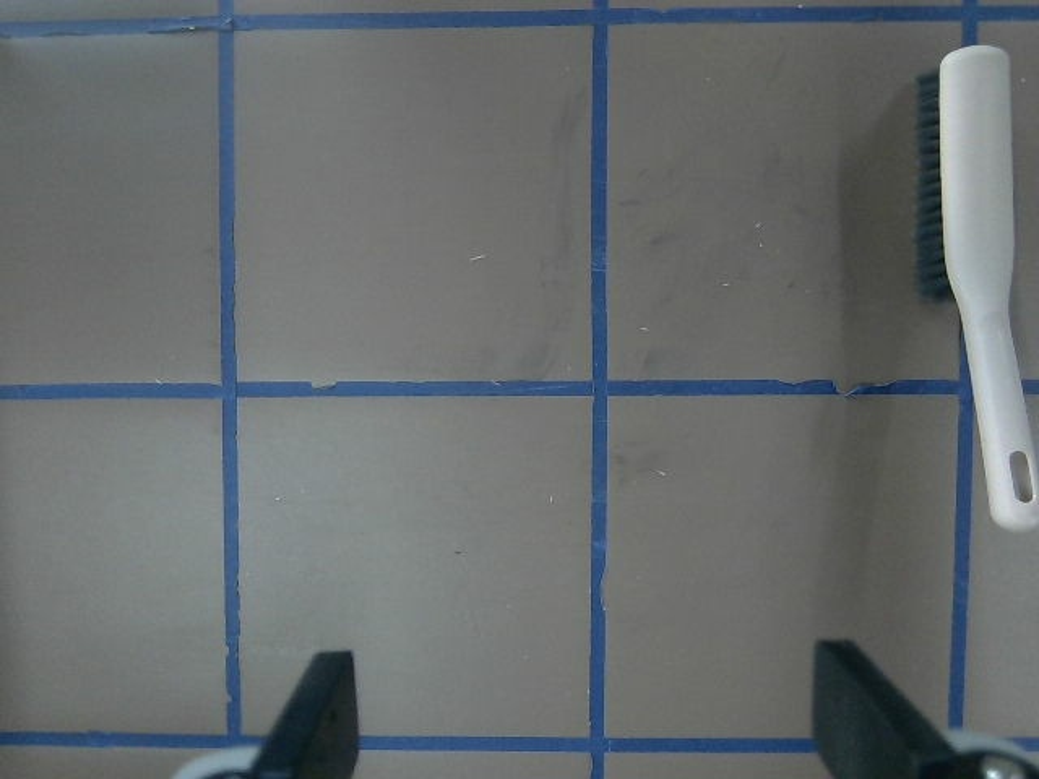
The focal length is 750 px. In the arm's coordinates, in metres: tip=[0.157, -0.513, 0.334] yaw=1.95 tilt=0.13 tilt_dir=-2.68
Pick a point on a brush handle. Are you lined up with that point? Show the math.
Brush handle: at (976, 72)
Where the gripper would land: (552, 490)
Error right in the image ≈ 0.245 m
Error up in the image ≈ 0.240 m
Image right, in the arm's axes = (cos(yaw), sin(yaw)) = (cos(1.95), sin(1.95)) = (-0.370, 0.929)
Image up, in the arm's axes = (-sin(yaw), cos(yaw)) = (-0.929, -0.370)
Move = error right × image right + error up × image up = 0.245 × (-0.370, 0.929) + 0.240 × (-0.929, -0.370) = (-0.314, 0.139) m
New position = tip + move = (0.157, -0.513) + (-0.314, 0.139) = (-0.157, -0.374) m
Length of the move = √((-0.314)² + 0.139²) = 0.343 m
Lined up (within 0.02 m)? 0.343 ≥ 0.02, so no
